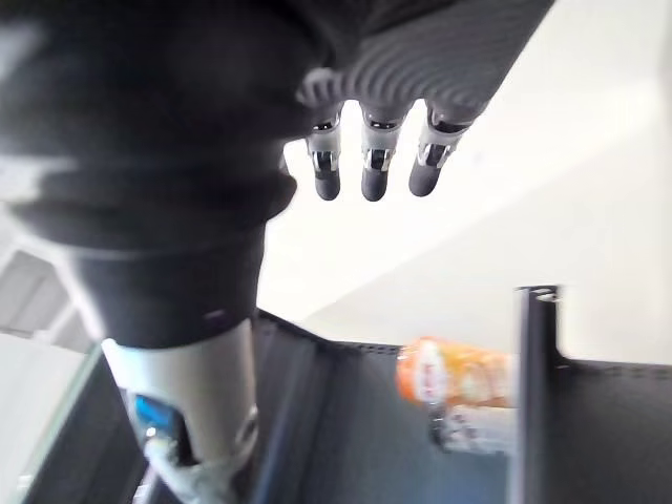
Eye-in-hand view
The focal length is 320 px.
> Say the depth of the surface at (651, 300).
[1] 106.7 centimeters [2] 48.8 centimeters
2
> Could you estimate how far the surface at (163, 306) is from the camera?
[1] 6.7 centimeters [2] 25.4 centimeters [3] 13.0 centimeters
1
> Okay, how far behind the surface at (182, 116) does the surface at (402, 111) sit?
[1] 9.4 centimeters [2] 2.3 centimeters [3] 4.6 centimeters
3
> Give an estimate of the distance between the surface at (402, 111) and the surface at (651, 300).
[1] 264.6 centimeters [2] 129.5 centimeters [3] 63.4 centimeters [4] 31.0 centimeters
3
